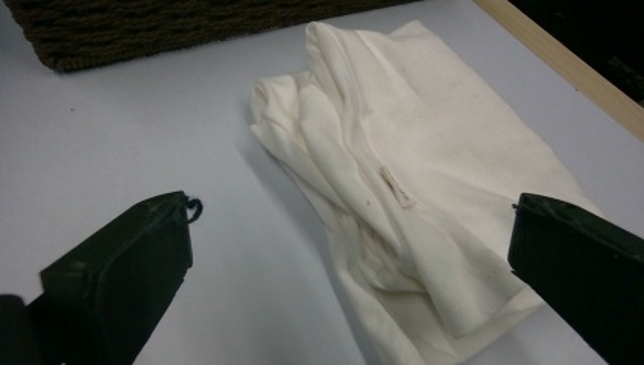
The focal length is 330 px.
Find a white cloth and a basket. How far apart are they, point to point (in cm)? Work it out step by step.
White cloth: at (410, 155), depth ≈ 18.0 cm
Basket: at (84, 34), depth ≈ 19.2 cm
Offset in the image plane ≈ 20.1 cm
Depth offset = 19.2 - 18.0 = 1.2 cm
Distance = √(offset in the image plane² + depth offset²) = √(20.1² + 1.2²) = 20.1 cm
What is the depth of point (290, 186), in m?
0.19
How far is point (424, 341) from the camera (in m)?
0.15
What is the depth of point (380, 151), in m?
0.17
